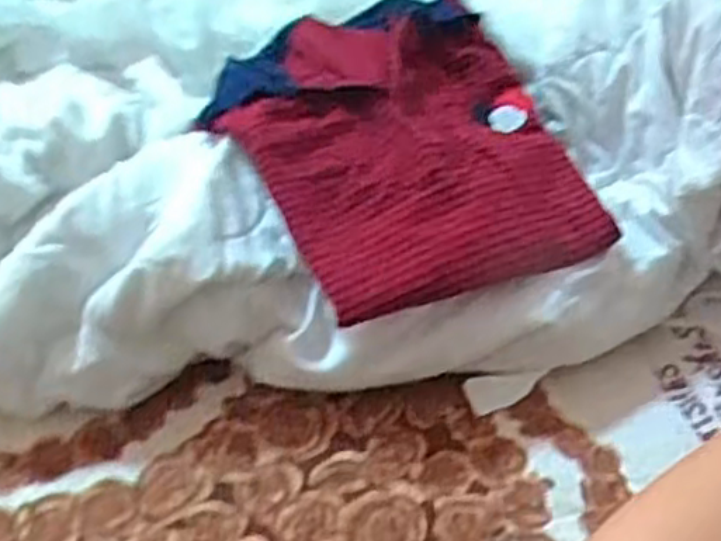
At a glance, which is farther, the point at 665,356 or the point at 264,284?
the point at 665,356

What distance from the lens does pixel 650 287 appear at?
685 mm

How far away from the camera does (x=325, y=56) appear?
68.6 centimetres

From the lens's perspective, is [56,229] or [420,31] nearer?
[56,229]

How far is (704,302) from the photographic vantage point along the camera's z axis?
707 mm

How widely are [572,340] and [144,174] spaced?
31.7cm

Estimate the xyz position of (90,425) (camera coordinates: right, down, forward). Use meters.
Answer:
(-0.184, 0.106, 0.657)

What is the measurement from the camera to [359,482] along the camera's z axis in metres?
0.620

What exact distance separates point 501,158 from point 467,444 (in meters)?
0.201

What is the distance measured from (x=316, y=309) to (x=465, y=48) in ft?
0.805

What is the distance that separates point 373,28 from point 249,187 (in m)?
0.197

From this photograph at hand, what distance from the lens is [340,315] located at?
0.596m

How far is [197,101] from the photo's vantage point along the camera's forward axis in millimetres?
739

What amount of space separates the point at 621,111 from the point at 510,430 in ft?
0.841

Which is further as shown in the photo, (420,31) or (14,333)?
(420,31)

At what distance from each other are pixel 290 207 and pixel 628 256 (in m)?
0.248

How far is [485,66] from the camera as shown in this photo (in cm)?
71.2

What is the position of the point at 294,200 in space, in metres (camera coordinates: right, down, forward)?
(-0.042, -0.045, 0.614)

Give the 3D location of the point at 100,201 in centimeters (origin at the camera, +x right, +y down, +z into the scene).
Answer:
(-16.6, -4.4, 62.1)

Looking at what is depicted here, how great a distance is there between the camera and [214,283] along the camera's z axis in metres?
0.617

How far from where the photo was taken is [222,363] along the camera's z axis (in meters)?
0.677
